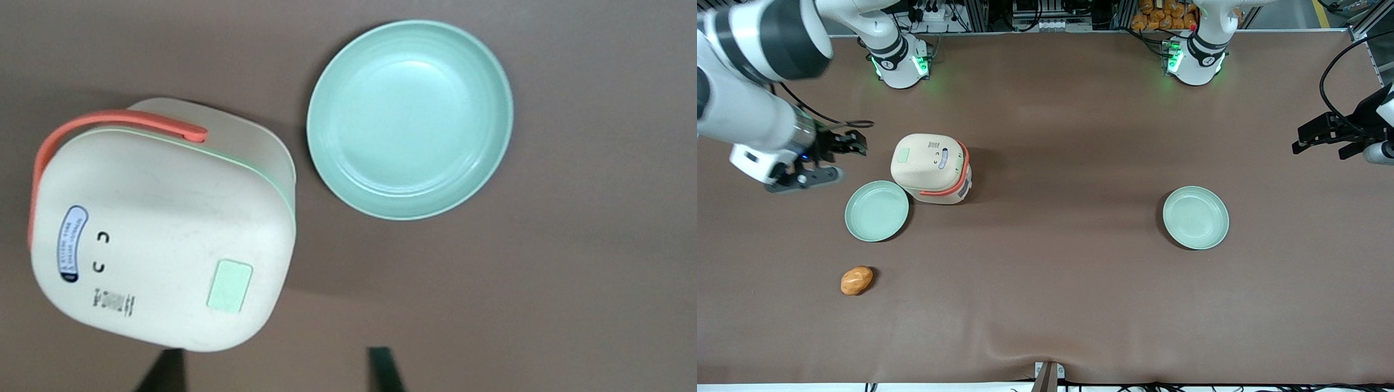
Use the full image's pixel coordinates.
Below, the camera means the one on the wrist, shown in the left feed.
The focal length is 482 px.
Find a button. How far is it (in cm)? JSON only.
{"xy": [233, 288], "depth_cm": 35.1}
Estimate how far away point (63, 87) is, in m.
0.48
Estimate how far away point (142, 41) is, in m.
0.46
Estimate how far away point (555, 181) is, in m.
0.51
